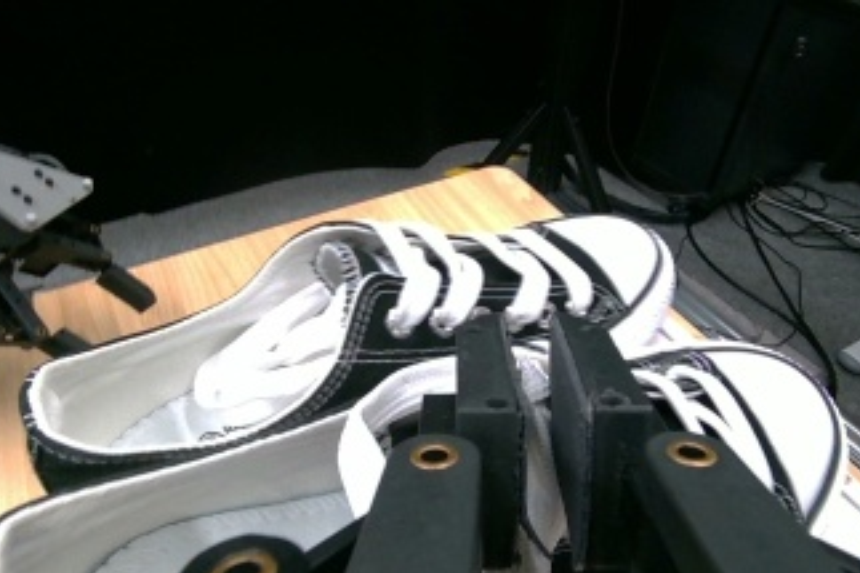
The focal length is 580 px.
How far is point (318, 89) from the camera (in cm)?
163.7
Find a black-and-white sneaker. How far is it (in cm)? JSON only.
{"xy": [352, 307], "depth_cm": 17.0}
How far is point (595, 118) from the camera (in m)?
1.761
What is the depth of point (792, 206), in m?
1.888
